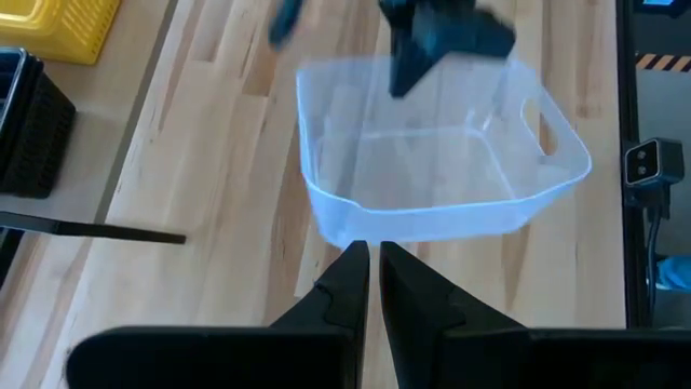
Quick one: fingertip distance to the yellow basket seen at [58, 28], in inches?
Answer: 13.3
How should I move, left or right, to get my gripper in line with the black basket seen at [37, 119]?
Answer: left
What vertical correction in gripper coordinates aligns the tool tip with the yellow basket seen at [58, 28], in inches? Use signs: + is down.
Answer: -3.5
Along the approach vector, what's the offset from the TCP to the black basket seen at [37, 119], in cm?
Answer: 17.8
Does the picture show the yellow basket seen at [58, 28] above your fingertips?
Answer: yes
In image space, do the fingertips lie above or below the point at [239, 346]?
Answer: above
